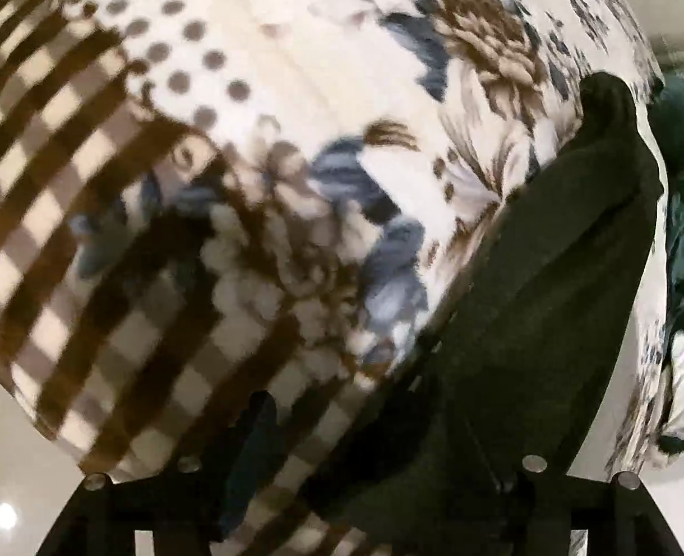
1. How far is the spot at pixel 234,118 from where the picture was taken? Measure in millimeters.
122 millimeters
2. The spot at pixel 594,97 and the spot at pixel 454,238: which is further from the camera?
the spot at pixel 594,97
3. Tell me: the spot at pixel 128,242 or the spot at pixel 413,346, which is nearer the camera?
the spot at pixel 128,242
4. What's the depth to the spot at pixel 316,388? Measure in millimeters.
142 millimeters
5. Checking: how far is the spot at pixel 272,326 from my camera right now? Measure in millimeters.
132 millimeters
